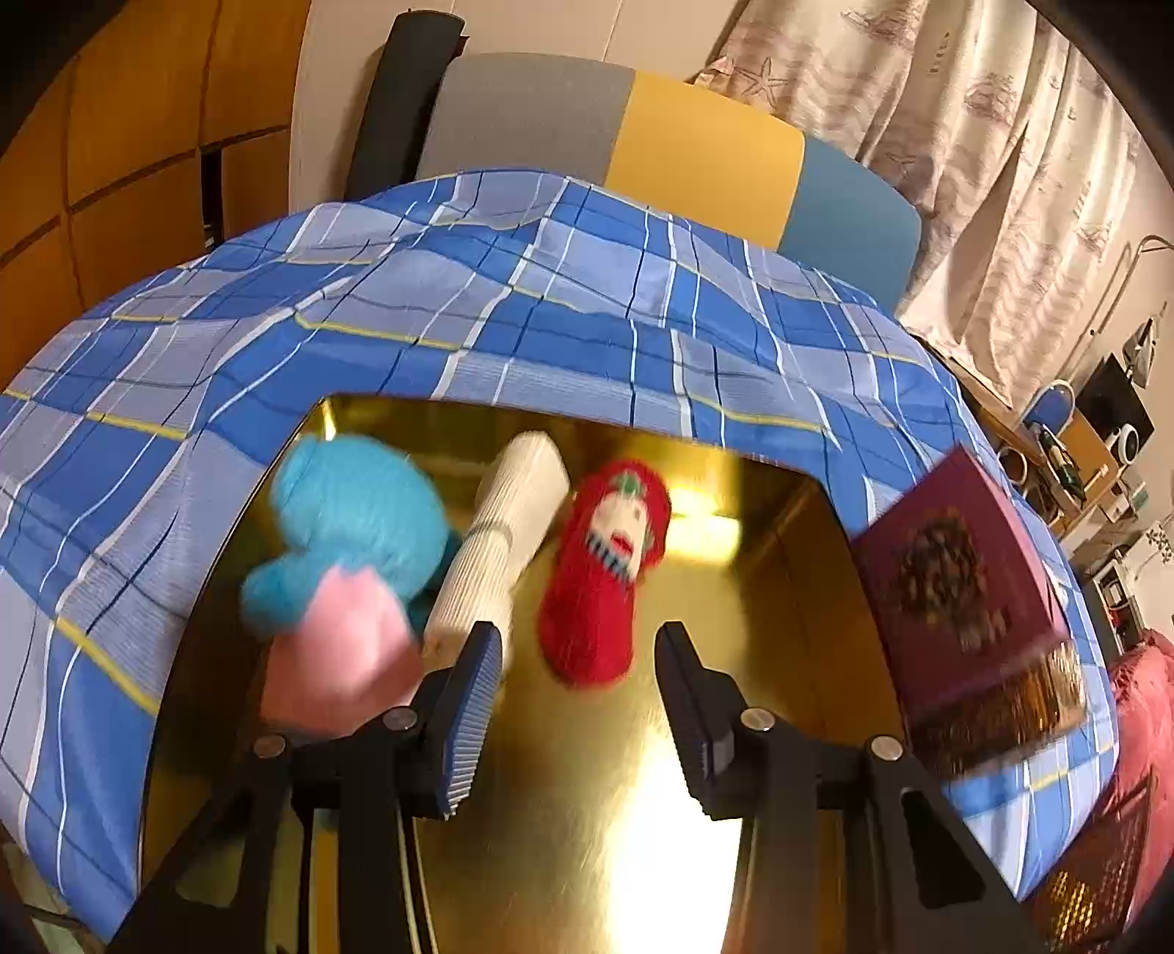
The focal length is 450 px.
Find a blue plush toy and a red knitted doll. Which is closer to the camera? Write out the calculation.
Blue plush toy: at (353, 522), depth ≈ 14.4 cm
Red knitted doll: at (610, 573), depth ≈ 17.4 cm
Compare the depths: 14.4 < 17.4
Closer to the camera: blue plush toy
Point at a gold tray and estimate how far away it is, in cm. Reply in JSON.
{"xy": [764, 588], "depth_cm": 23.9}
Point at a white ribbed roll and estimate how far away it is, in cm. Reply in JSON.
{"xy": [507, 536], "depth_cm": 16.7}
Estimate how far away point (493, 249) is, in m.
0.439
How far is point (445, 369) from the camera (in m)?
0.300
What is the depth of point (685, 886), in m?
0.131
